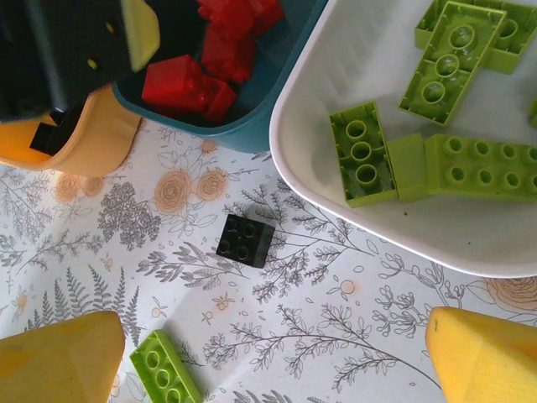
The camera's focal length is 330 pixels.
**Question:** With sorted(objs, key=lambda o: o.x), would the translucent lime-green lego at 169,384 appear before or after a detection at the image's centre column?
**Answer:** before

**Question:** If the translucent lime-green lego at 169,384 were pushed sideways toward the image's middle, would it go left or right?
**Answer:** right

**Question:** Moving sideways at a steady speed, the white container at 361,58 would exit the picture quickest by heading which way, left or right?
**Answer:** right

